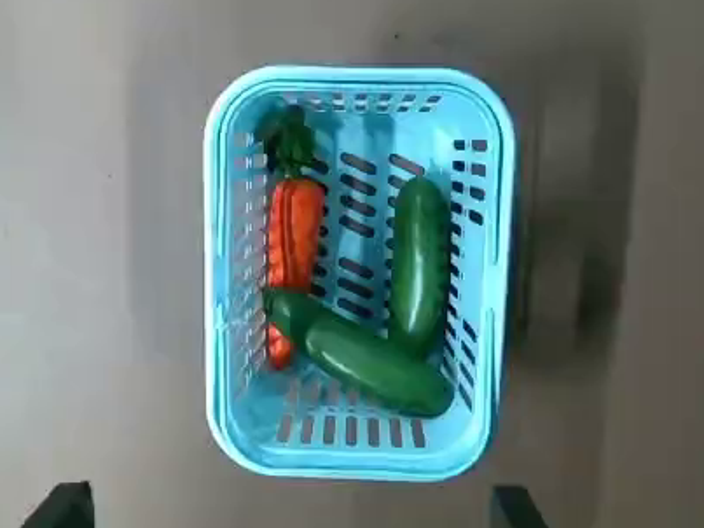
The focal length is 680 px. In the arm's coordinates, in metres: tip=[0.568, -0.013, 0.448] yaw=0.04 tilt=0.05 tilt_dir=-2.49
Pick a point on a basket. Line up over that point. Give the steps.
Basket: at (360, 271)
Spot straight below the gripper: (347, 243)
Gap right in the picture ≈ 0.012 m
Gap up in the picture ≈ -0.025 m
Picture right, in the arm's axes = (cos(yaw), sin(yaw)) = (cos(0.04), sin(0.04)) = (0.999, 0.040)
Picture up, in the arm's axes = (-sin(yaw), cos(yaw)) = (-0.040, 0.999)
Move = gap right × picture right + gap up × picture up = 0.012 × (0.999, 0.040) + (-0.025) × (-0.040, 0.999) = (0.013, -0.024) m
Target = tip + move = (0.568, -0.013) + (0.013, -0.024) = (0.581, -0.037) m
Length of the move = √(0.013² + (-0.024)²) = 0.027 m
Already lined up (within 0.02 m)? 0.027 ≥ 0.02, so no
